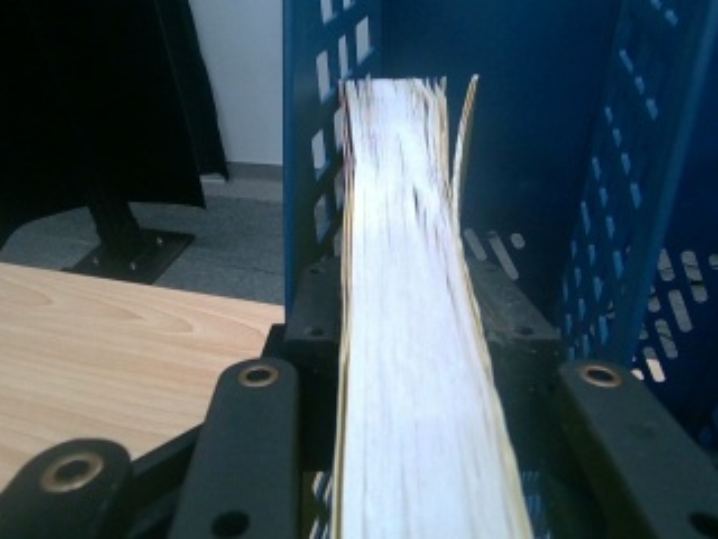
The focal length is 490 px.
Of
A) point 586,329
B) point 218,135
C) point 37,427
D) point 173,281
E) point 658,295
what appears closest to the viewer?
point 586,329

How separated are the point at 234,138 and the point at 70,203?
626mm

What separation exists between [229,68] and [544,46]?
5.631 feet

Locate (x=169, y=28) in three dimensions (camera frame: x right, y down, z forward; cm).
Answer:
(-60.4, -76.9, 154.3)

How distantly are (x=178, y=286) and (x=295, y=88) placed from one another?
4.721 feet

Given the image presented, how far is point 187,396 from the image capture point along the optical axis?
338 millimetres

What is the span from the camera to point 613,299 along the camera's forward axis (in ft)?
0.41

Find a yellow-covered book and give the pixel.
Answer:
[411,293]

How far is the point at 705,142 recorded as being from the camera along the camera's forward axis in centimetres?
18.2

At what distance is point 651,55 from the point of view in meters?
0.12

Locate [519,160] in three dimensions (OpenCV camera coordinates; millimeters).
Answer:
(67, -45, 203)

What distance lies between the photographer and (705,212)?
197mm

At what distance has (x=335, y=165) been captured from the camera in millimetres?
143

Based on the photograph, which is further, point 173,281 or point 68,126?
point 173,281

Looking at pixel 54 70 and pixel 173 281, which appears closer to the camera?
pixel 54 70

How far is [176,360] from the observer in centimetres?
36.6

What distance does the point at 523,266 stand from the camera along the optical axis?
23.2cm

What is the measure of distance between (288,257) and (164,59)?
4.285ft
